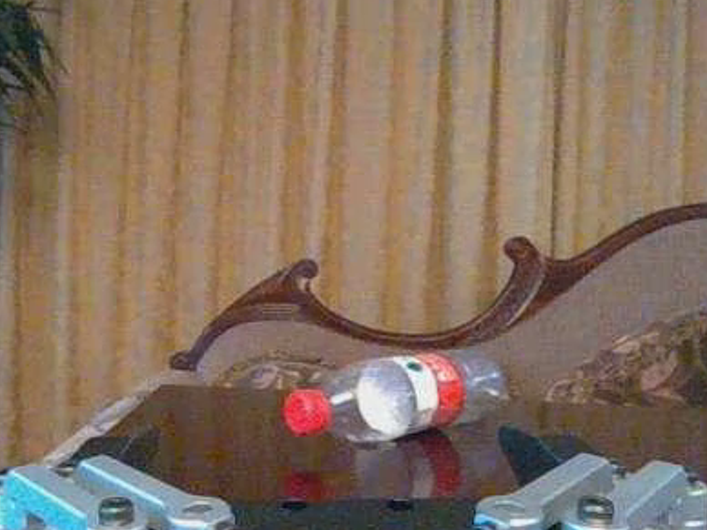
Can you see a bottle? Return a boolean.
true
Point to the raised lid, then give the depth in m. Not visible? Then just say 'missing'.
missing
